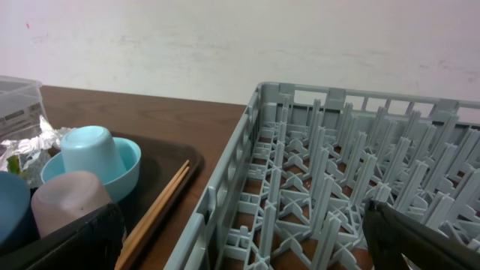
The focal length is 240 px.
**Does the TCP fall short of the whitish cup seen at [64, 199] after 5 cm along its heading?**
Yes

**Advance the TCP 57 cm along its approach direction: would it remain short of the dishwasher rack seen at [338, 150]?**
No

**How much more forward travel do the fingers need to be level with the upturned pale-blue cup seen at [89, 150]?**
18 cm

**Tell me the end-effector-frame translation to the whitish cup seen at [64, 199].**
15 cm left; 7 cm down; 10 cm forward

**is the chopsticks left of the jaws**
Yes

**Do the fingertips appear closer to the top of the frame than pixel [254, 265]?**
Yes

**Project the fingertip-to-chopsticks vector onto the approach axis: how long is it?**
17 cm

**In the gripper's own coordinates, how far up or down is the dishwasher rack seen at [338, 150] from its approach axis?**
14 cm down

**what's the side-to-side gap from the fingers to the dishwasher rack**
18 cm right

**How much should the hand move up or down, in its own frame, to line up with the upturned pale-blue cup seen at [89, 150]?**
7 cm down

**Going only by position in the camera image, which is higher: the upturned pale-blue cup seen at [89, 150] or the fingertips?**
The upturned pale-blue cup seen at [89, 150]

